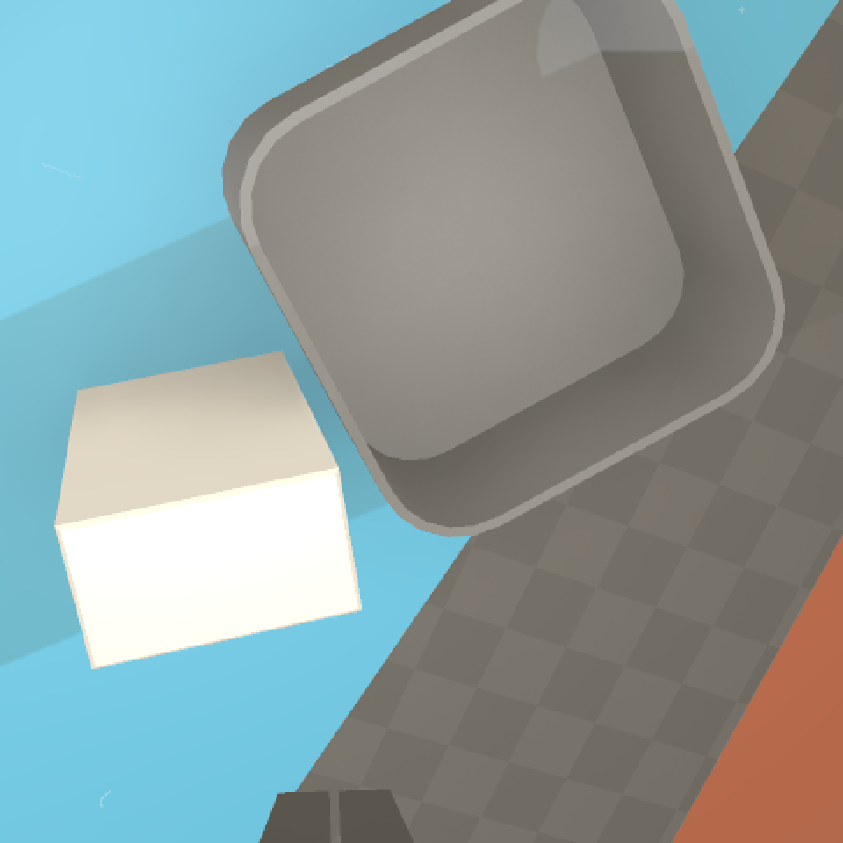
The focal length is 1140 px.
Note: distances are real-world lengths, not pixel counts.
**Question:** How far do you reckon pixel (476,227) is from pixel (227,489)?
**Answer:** 102 millimeters.

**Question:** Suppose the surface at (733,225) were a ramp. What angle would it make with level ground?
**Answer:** 90°.

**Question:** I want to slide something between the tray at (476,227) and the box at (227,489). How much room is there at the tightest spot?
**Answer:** 4 millimeters.

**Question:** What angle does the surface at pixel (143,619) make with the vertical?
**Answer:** 90°.

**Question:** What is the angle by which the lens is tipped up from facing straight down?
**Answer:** 23°.

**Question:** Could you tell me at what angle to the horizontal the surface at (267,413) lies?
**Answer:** 90°.

